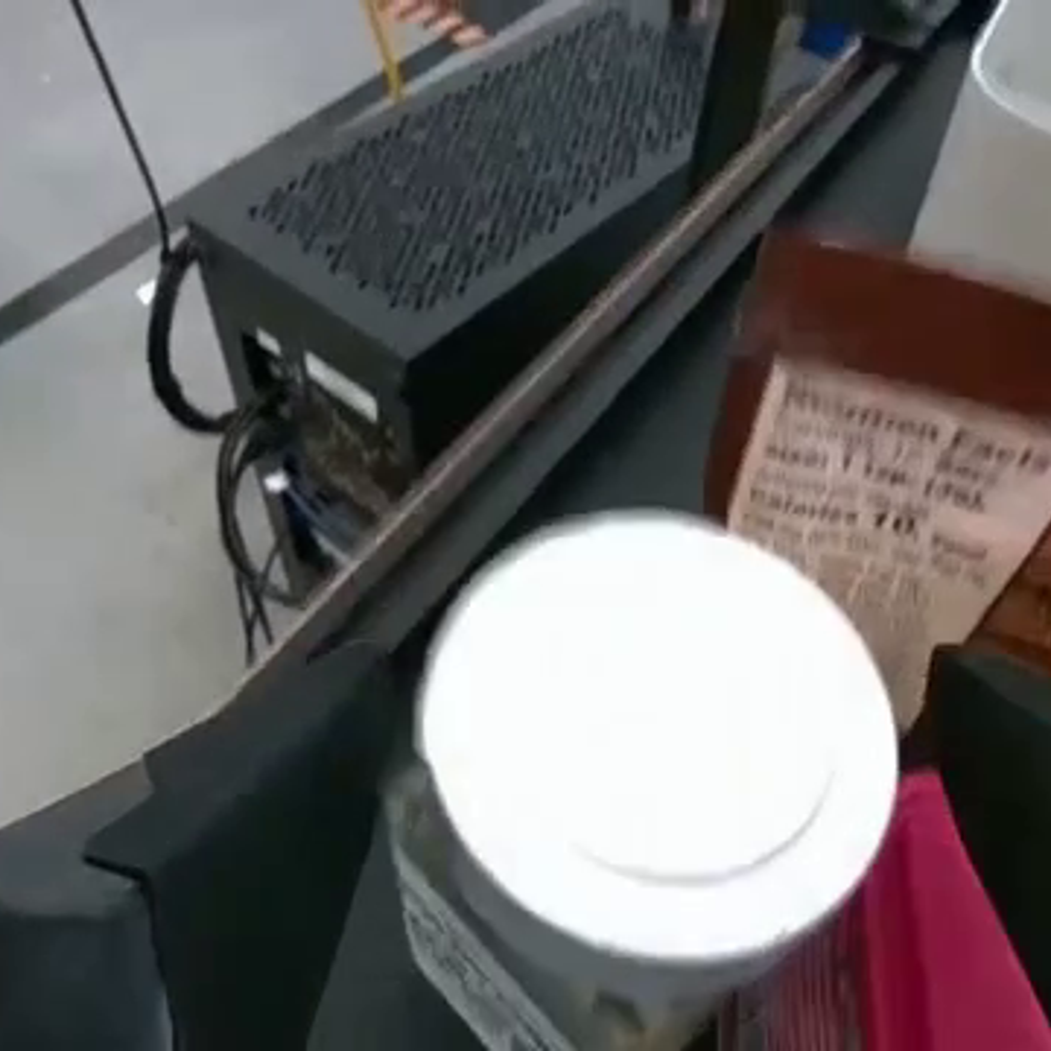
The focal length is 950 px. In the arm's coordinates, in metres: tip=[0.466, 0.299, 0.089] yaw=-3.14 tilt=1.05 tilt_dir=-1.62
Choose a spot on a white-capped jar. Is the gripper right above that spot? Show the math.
White-capped jar: pixel (658, 737)
Going straight down, the gripper lands at: (658, 700)
Gap right in the picture ≈ -0.003 m
Gap up in the picture ≈ -0.013 m
Picture right, in the arm's axes = (cos(yaw), sin(yaw)) = (cos(-3.14), sin(-3.14)) = (-1.000, -0.002)
Picture up, in the arm's axes = (-sin(yaw), cos(yaw)) = (0.002, -1.000)
Move = gap right × picture right + gap up × picture up = -0.003 × (-1.000, -0.002) + (-0.013) × (0.002, -1.000) = (0.003, 0.013) m
Goal = tip + move = (0.466, 0.299) + (0.003, 0.013) = (0.469, 0.312) m
Length of the move = √(0.003² + 0.013²) = 0.013 m
Lined up (within 0.02 m)? 0.013 < 0.02, so yes
